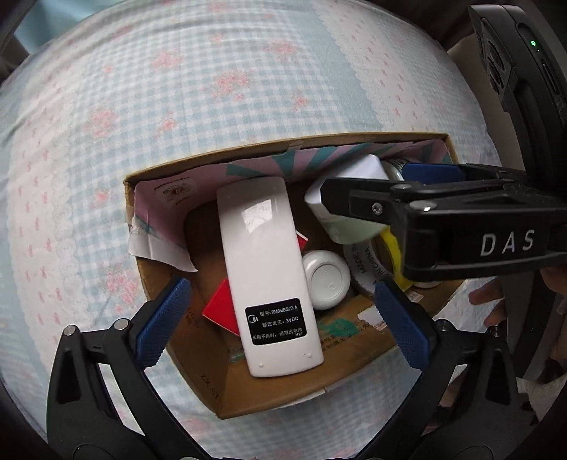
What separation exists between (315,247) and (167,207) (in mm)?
142

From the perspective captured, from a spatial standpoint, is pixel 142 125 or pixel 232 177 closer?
pixel 232 177

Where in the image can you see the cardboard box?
(284, 142)

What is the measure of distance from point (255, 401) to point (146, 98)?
314 millimetres

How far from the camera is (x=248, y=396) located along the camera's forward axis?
11.5 centimetres

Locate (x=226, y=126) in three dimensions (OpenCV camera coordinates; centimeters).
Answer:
(-6.0, -9.8, 21.2)

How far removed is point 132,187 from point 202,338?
4.66 inches

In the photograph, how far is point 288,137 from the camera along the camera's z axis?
0.228 metres

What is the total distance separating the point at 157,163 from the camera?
190mm

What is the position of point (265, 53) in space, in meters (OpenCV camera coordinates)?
(-0.024, -0.229, 0.238)

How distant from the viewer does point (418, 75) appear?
329mm

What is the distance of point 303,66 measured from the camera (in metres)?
0.249

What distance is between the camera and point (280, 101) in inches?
9.11

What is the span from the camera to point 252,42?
0.774 feet

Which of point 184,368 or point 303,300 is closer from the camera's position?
point 184,368

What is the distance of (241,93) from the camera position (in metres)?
0.221

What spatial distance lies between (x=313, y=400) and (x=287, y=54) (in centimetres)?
45.7

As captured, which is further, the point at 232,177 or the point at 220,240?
the point at 220,240
